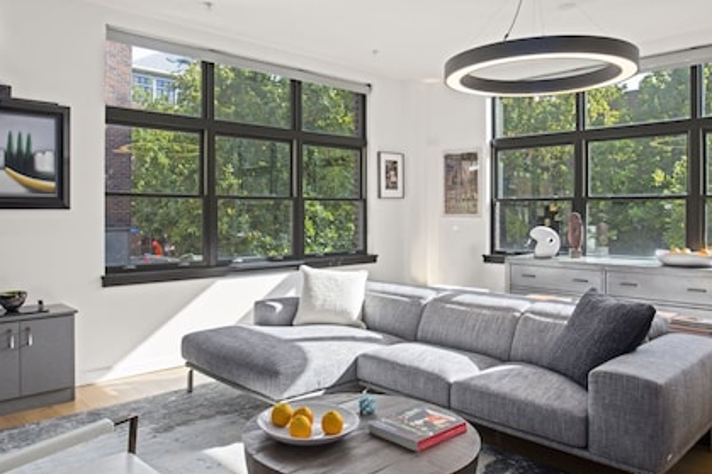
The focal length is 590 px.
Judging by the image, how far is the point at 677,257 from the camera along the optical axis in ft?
15.5

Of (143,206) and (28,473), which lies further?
(143,206)

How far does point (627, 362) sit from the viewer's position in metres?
2.74

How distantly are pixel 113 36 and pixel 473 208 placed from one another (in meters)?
3.97

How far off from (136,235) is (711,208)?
468 centimetres

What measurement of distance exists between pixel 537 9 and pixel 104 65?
3204mm

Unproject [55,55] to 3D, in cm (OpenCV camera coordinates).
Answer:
(-210, -127, 400)

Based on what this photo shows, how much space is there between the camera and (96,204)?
14.0ft

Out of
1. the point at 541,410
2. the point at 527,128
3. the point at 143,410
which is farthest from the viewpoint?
the point at 527,128

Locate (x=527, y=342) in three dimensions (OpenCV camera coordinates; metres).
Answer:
(0.99, 0.60, 3.52)

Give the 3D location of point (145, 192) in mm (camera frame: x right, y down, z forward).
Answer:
(-1666, -352, 4609)

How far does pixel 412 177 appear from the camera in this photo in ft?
22.2

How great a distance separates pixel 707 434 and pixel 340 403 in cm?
204

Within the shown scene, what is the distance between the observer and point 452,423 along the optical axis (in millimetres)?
2451

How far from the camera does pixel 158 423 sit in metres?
3.49

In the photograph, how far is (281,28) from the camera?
4760mm

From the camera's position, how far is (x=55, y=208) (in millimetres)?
4027

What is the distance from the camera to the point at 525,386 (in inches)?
118

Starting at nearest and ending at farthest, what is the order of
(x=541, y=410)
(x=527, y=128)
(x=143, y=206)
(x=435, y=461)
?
(x=435, y=461) → (x=541, y=410) → (x=143, y=206) → (x=527, y=128)

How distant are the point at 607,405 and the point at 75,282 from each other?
347 cm

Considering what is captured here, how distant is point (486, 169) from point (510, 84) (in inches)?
102

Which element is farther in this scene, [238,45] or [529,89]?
[238,45]
